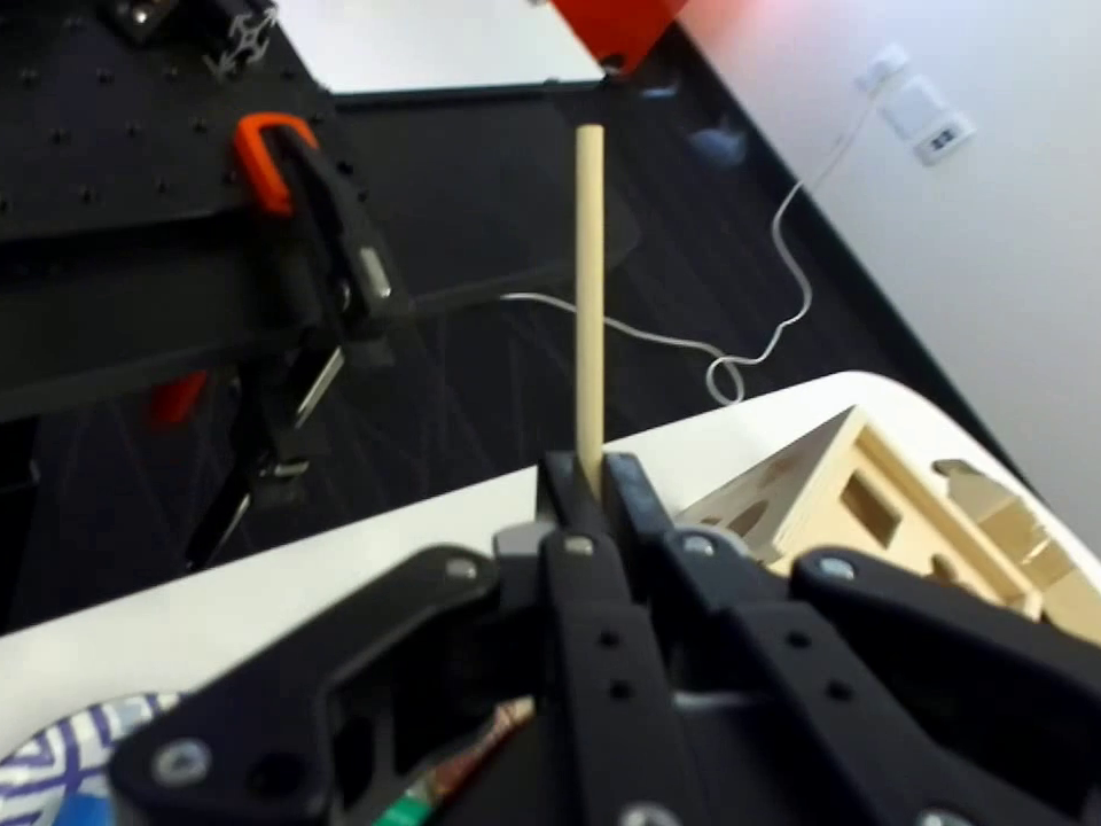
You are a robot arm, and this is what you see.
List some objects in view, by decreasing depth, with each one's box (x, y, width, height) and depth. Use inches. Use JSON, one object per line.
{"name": "white power outlet", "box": [856, 42, 53, 53], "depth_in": 104.5}
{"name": "white power outlet", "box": [913, 112, 63, 54], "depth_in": 100.3}
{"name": "wooden box", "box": [678, 408, 363, 212], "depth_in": 17.6}
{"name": "black orange clamp", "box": [150, 112, 169, 316], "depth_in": 17.1}
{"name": "white board", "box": [275, 0, 328, 95], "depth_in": 15.4}
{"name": "black orange clamp", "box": [186, 112, 225, 458], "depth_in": 10.9}

